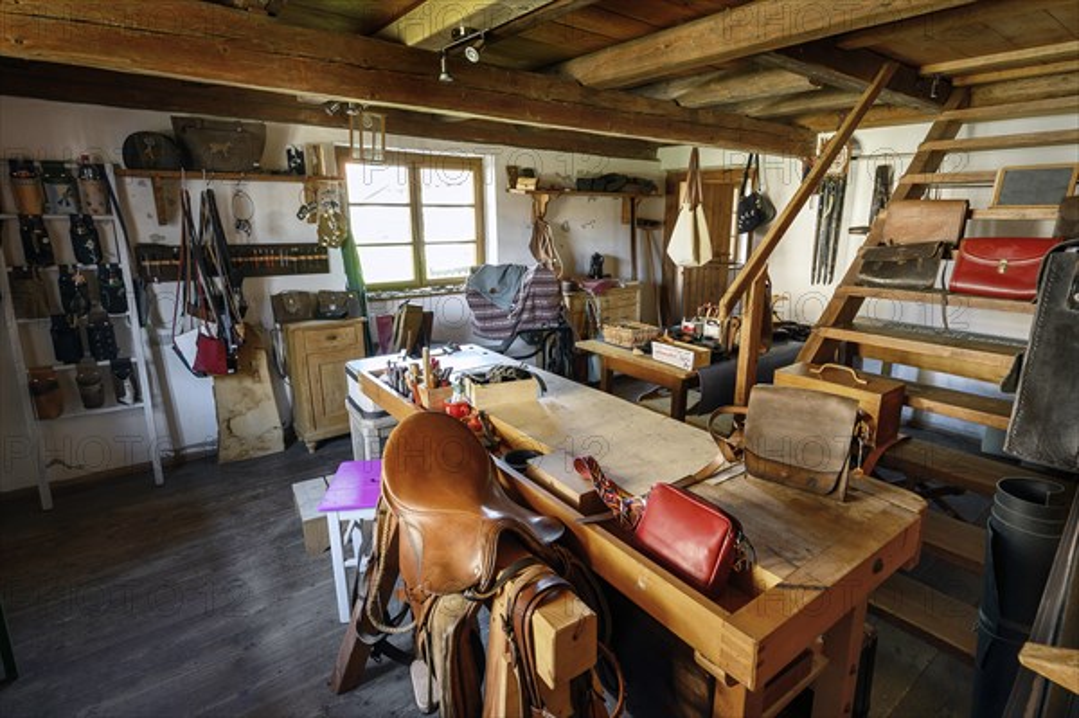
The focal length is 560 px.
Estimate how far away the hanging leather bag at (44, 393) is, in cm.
325.2
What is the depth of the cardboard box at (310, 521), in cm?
271.5
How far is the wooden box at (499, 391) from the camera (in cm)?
203.3
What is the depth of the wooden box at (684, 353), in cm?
307.6
